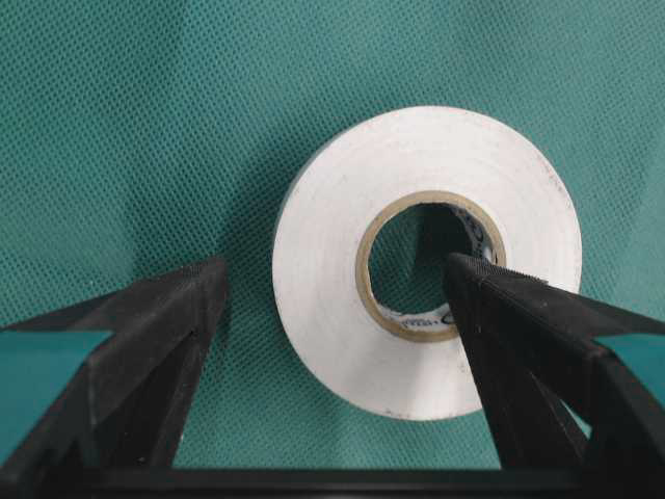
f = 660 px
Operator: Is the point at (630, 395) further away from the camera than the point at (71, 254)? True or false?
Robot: false
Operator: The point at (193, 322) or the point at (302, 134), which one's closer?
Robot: the point at (193, 322)
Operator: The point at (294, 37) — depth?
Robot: 16.5 centimeters
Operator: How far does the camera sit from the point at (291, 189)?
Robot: 15.4 centimeters
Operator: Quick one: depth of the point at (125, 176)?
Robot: 16.4 centimeters
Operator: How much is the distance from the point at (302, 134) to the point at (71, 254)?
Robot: 6.6 centimeters
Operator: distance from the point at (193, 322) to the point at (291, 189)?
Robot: 3.8 centimeters
